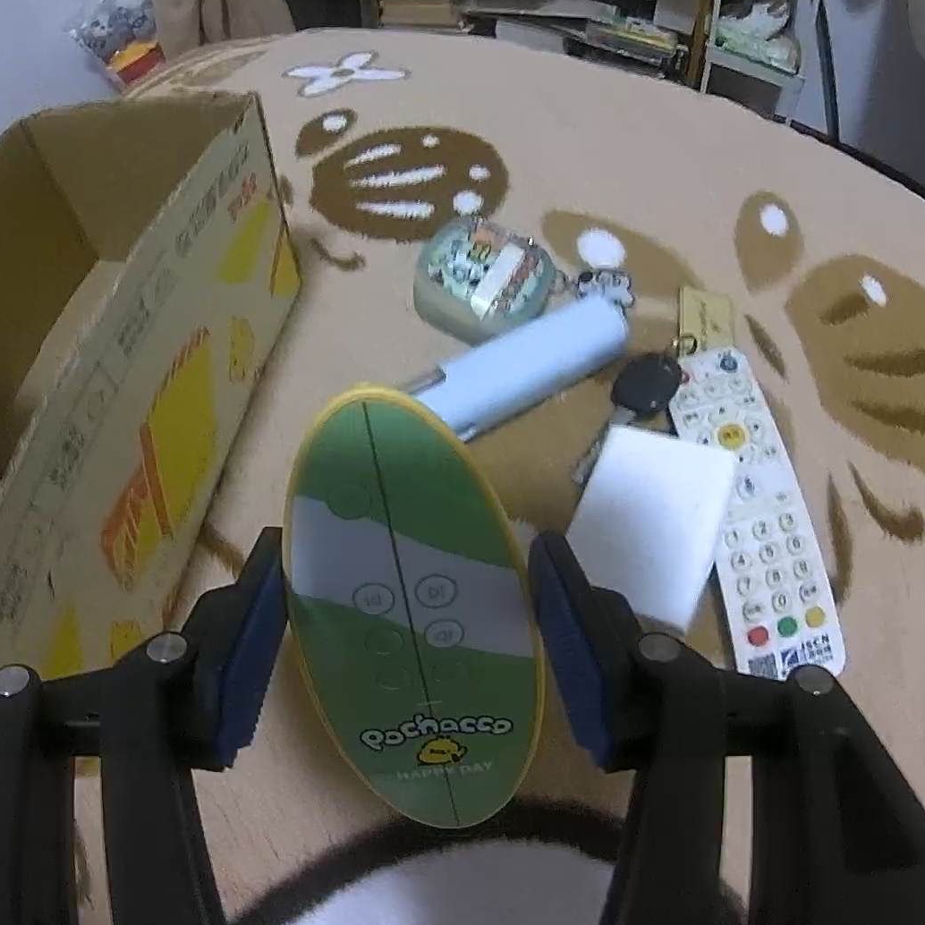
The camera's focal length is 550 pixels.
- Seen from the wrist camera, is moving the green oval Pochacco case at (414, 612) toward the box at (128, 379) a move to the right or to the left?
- Left
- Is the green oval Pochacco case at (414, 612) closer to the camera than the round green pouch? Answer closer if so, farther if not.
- Closer
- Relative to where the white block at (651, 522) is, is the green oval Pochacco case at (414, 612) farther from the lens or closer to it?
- Closer
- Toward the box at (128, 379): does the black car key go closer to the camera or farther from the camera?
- Closer
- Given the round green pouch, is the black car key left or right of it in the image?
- Right
